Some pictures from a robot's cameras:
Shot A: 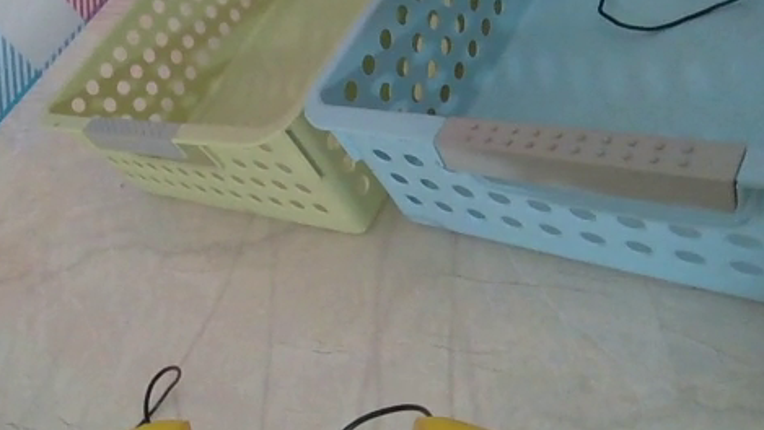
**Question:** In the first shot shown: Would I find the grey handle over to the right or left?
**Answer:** Right.

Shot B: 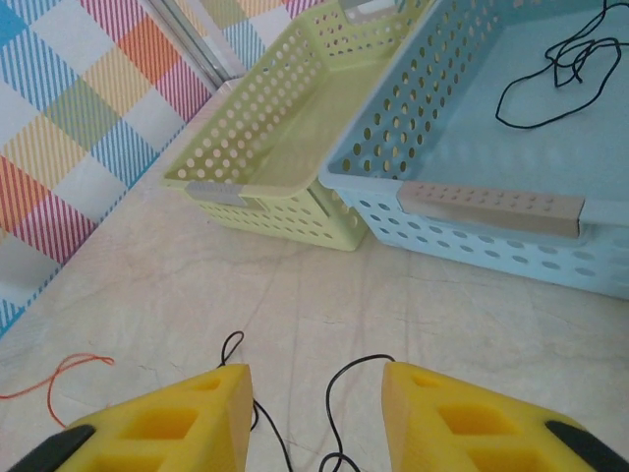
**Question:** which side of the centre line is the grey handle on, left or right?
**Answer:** Right.

